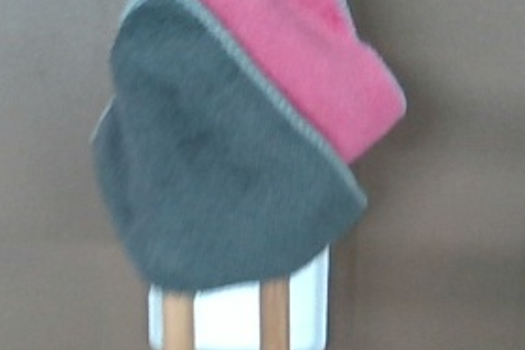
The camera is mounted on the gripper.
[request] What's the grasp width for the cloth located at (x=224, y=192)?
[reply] 113mm
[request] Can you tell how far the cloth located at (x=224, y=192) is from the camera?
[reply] 295mm
